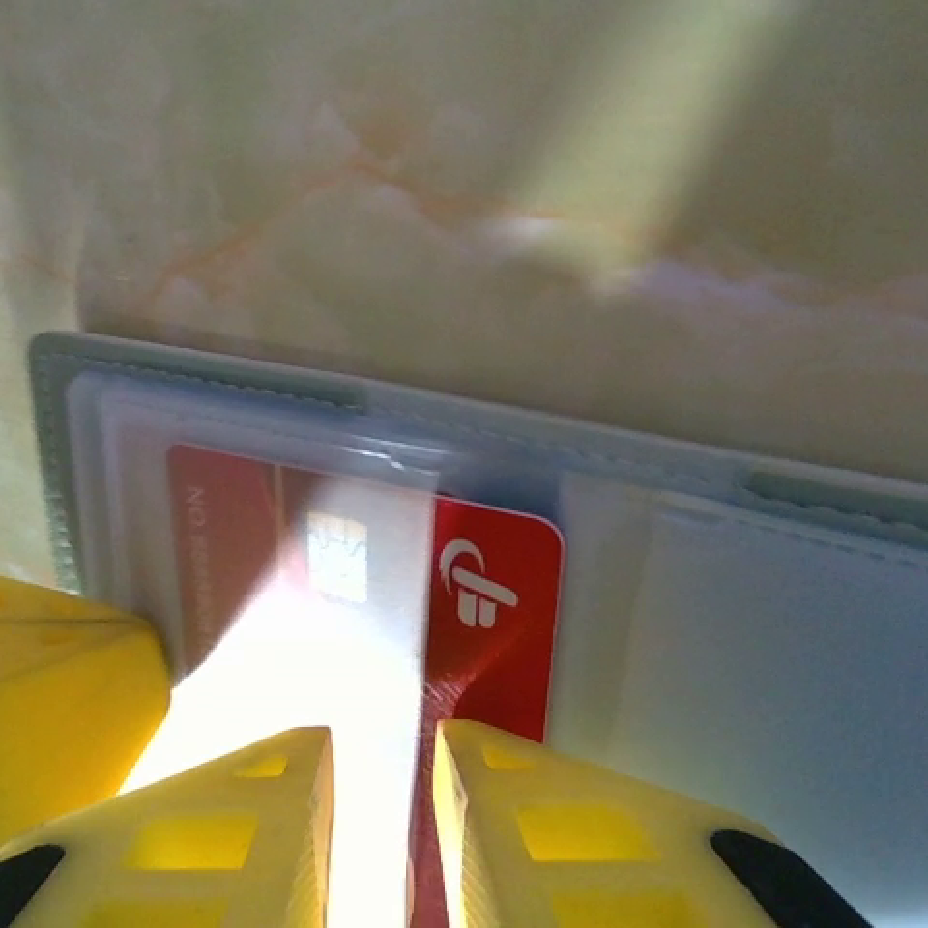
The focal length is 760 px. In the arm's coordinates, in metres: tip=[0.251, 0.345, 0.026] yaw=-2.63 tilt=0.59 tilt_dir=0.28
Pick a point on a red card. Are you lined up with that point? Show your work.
Red card: pixel (493, 590)
Going straight down, the gripper lands at: (414, 729)
Offset right in the image: about 0.011 m
Offset up in the image: about 0.024 m
Image right, in the arm's axes = (cos(yaw), sin(yaw)) = (cos(-2.63), sin(-2.63)) = (-0.872, -0.490)
Image up, in the arm's axes = (-sin(yaw), cos(yaw)) = (0.490, -0.872)
Move = offset right * image right + offset up * image up = 0.011 * (-0.872, -0.490) + 0.024 * (0.490, -0.872) = (0.002, -0.026) m
Goal = tip + move = (0.251, 0.345) + (0.002, -0.026) = (0.253, 0.319) m
Length of the move = sqrt(0.002^2 + (-0.026)^2) = 0.026 m
Lined up (within 0.02 m)? 0.026 >= 0.02, so no
